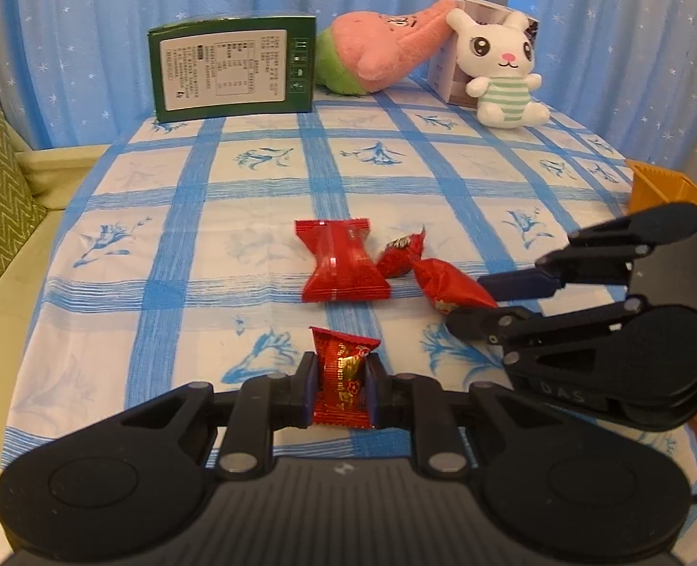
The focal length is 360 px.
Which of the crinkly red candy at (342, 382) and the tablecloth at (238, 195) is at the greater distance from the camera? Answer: tablecloth
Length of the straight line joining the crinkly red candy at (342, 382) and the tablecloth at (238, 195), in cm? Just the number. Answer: 19.2
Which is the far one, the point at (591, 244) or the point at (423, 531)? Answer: point at (591, 244)
